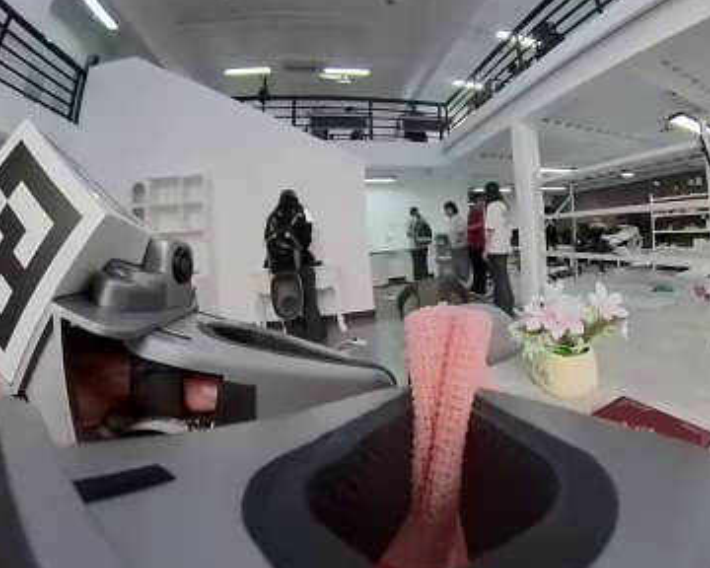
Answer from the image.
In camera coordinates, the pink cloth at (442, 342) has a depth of 9 cm.
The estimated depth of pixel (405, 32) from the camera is 427 cm.
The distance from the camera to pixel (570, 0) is 169 cm.
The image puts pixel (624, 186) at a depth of 424 cm.
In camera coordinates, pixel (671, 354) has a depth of 42 cm.
